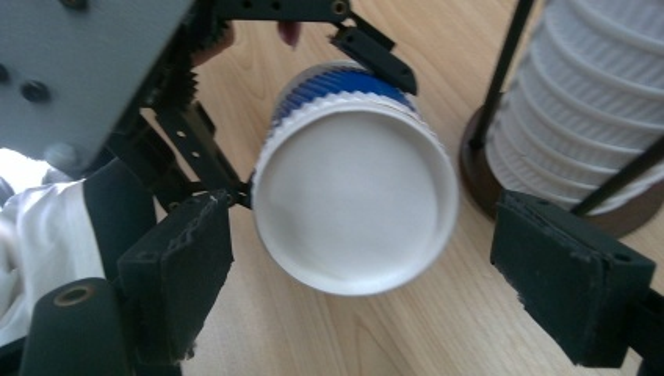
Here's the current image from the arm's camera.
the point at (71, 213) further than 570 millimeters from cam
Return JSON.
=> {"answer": false}
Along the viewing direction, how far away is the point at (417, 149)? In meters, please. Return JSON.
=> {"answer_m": 0.103}
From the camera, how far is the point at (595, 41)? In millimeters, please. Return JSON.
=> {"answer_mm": 109}
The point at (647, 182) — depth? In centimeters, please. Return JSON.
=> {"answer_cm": 15.1}
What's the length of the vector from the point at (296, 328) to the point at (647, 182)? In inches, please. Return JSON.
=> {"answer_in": 7.3}
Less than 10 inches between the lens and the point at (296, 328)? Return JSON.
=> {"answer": true}
